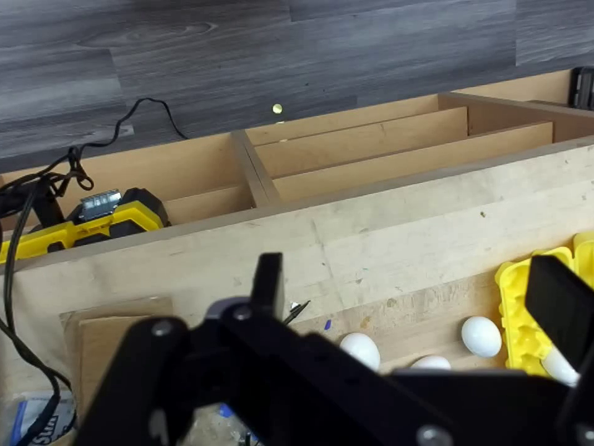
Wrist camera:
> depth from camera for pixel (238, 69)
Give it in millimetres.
Its depth is about 1302 mm.
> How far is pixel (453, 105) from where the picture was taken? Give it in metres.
Looks like 1.104 m.
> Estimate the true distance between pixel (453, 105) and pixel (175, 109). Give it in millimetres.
Around 758 mm, point to point.
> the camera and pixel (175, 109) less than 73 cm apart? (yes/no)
No
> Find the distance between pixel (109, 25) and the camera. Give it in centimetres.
Close to 120.2 cm.
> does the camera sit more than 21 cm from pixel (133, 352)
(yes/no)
No
